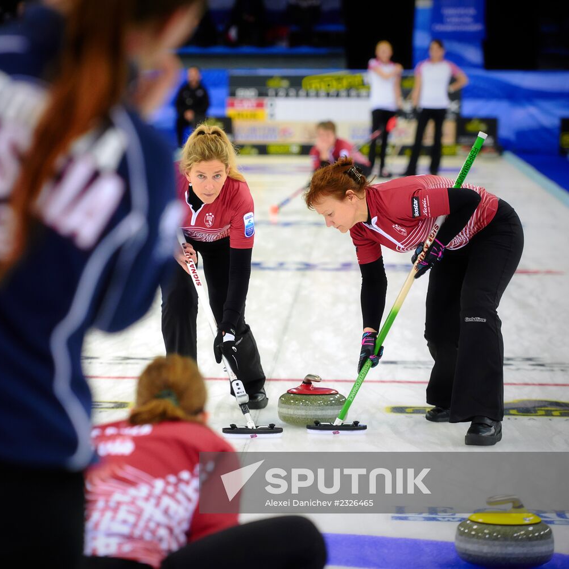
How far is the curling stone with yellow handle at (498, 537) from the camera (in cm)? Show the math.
Opposite edges: (455, 535), (553, 535)
Real span ≈ 28.2 cm
Span in pixels = 553 - 455 = 98 px
Focal length ≈ 1790 px
Distance from the camera = focal length * real span / span in pixels = 1790 * 28.2 / 98 = 515.1 cm
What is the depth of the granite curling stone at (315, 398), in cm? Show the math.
Opposite edges: (278, 400), (345, 400)
Real span ≈ 28.8 cm
Span in pixels = 345 - 278 = 67 px
Distance from the camera = focal length * real span / span in pixels = 1790 * 28.8 / 67 = 769.4 cm
